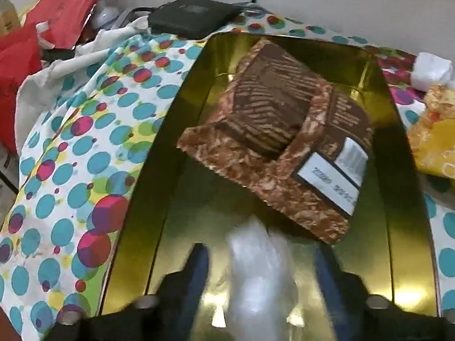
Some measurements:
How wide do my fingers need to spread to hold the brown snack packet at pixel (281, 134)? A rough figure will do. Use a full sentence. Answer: A gripper closing on the brown snack packet at pixel (281, 134) needs an opening of about 4 inches.
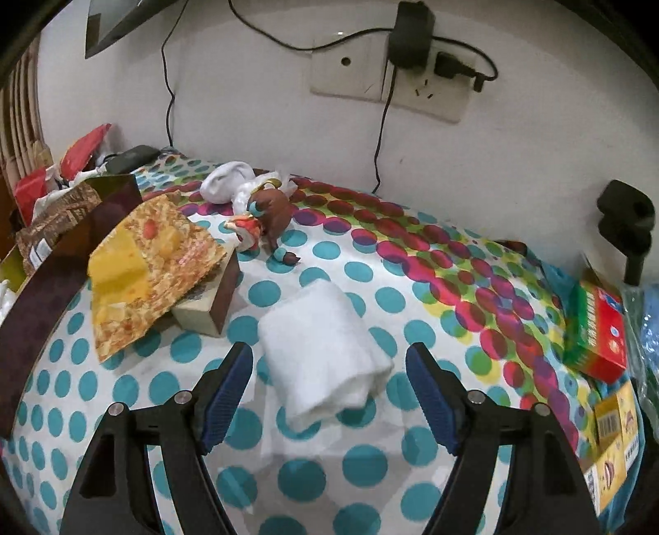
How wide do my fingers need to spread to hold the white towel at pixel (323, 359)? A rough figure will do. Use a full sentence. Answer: A gripper closing on the white towel at pixel (323, 359) needs an opening of about 2 inches.
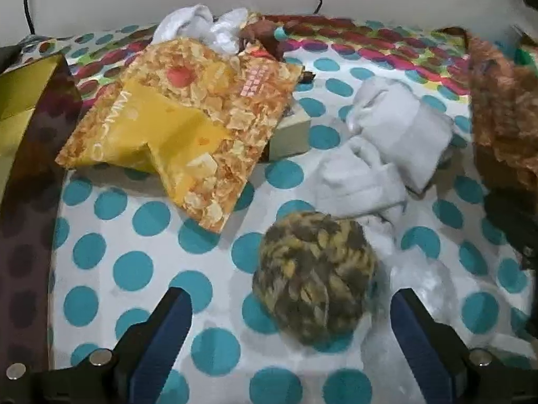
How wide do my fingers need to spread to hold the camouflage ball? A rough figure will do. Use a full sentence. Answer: A gripper closing on the camouflage ball needs an opening of about 2 inches.
